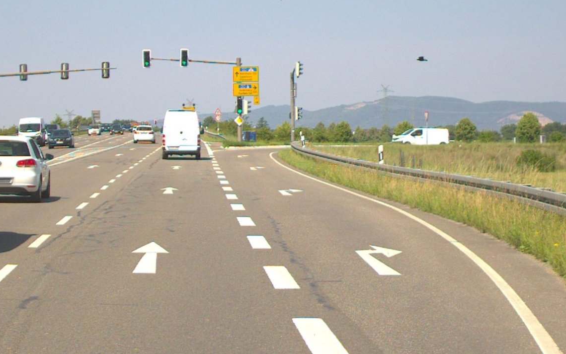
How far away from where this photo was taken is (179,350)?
1217cm

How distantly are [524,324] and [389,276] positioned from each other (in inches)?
184

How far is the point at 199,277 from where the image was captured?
59.7 ft

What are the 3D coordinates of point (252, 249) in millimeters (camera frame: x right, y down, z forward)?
(-402, 947, 22471)

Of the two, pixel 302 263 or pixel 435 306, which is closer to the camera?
pixel 435 306

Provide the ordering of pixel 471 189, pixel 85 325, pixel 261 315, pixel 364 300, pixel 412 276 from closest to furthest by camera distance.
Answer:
pixel 85 325, pixel 261 315, pixel 364 300, pixel 412 276, pixel 471 189

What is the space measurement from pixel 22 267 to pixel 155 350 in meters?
7.35

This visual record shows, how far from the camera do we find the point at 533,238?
23.7 metres

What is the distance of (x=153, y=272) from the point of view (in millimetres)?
18802

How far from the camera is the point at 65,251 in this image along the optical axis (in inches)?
855

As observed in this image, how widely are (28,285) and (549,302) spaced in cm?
517

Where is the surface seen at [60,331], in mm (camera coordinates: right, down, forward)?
(-1721, 1184, 13161)

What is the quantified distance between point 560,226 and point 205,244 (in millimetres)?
4850

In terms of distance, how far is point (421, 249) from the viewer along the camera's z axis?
2276cm

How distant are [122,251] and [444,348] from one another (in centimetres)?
990

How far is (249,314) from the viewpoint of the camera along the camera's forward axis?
14547 mm

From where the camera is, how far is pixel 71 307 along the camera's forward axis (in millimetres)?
14962

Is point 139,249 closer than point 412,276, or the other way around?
point 412,276

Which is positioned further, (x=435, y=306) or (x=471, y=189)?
(x=471, y=189)

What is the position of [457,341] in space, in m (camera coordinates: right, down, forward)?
(1.30, 1.22, 12.72)

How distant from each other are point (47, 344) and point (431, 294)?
17.2ft

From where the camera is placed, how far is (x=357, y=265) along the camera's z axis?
19967 millimetres

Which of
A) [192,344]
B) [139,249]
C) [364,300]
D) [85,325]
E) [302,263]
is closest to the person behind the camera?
[192,344]
